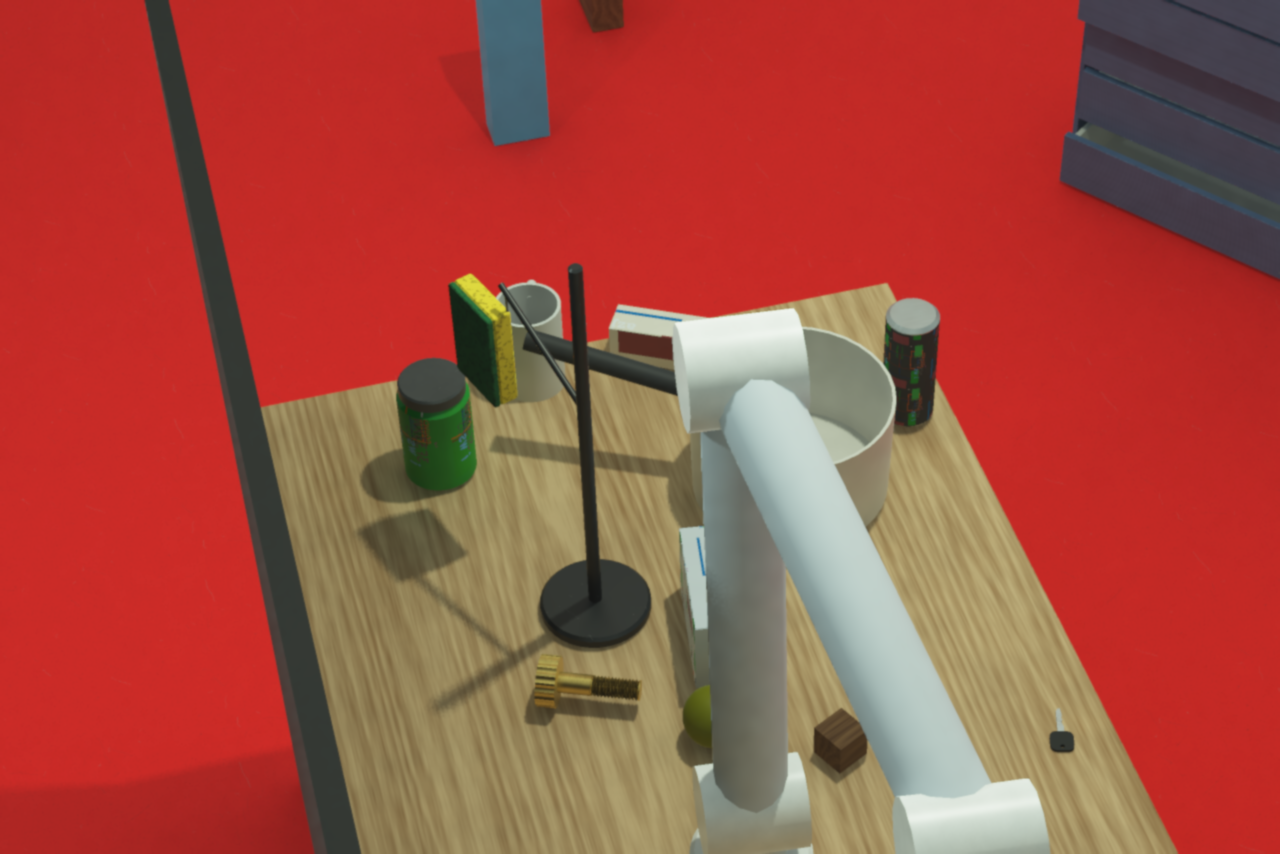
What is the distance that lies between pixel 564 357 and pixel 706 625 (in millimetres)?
338

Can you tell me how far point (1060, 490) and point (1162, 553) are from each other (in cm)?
16.6

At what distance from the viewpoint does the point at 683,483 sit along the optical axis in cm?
251.5

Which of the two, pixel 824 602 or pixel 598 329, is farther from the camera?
pixel 598 329

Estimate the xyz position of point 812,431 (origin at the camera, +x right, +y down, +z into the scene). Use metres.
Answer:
(0.121, 0.003, 1.785)

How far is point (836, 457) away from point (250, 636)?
1003mm

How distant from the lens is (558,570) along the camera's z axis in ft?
7.94

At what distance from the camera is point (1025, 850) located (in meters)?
1.63

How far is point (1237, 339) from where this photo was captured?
11.678 ft

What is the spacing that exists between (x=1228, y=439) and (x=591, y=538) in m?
1.38

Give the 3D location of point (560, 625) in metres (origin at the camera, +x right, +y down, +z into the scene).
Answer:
(-0.074, 0.185, 2.368)

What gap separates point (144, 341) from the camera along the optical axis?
3.62 meters

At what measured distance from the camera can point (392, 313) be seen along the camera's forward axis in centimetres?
364.9

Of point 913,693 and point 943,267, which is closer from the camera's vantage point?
point 913,693

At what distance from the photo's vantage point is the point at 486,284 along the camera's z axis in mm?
3689

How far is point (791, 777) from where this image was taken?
2.08 metres

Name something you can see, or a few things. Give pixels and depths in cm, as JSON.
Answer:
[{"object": "cube", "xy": [840, 740], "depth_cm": 223.6}, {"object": "bolt", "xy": [577, 684], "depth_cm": 229.4}]

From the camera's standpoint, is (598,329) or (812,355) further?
(598,329)
